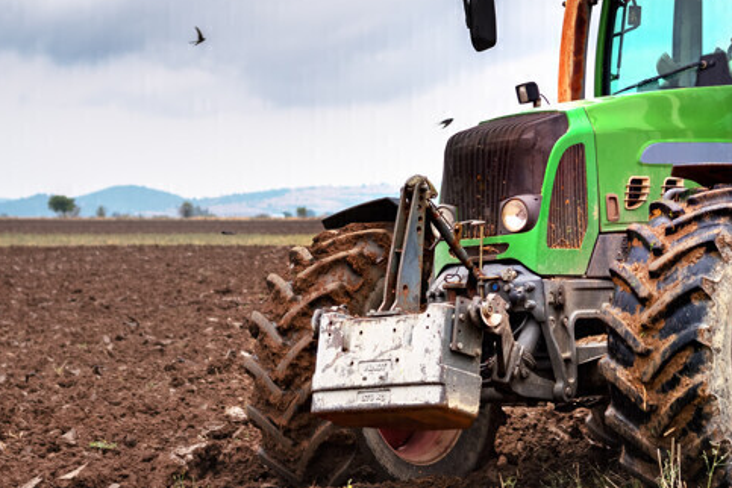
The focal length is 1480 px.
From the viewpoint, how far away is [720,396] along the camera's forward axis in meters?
6.18

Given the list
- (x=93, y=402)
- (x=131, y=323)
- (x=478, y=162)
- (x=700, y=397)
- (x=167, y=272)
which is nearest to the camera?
(x=700, y=397)

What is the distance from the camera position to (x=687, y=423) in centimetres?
619

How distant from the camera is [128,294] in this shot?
21.4 m

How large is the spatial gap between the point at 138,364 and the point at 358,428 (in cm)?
639

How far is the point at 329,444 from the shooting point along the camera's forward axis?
25.3 ft

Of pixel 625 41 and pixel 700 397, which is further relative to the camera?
pixel 625 41

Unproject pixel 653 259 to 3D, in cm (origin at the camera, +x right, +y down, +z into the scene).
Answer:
(124, 7, 632)

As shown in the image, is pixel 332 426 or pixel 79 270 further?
pixel 79 270

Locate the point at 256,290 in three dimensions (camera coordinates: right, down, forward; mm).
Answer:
(-1555, 656, 21858)

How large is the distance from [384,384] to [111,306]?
1316 centimetres

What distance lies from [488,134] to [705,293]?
66.8 inches

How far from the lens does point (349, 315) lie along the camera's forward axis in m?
7.12

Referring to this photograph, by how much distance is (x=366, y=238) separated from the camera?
25.7ft

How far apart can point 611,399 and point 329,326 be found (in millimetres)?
1351

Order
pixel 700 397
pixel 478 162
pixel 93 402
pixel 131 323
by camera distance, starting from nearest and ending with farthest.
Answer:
pixel 700 397, pixel 478 162, pixel 93 402, pixel 131 323

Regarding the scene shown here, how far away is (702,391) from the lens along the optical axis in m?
6.13

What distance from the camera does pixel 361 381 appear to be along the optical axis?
669cm

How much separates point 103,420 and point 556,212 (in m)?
4.12

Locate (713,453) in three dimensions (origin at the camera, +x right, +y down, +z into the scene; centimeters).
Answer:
(147, 89, 623)

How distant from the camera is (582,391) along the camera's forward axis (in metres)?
6.91

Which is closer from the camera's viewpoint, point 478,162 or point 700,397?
point 700,397

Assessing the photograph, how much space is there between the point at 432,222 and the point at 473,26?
143 centimetres
